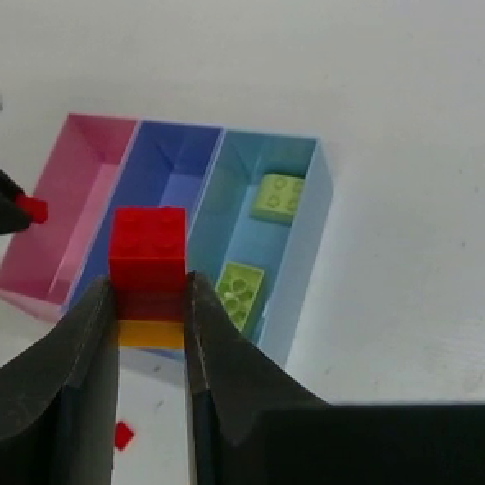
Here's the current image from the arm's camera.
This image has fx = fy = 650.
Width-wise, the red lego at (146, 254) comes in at 15 mm.
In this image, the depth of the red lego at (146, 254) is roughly 134 mm.
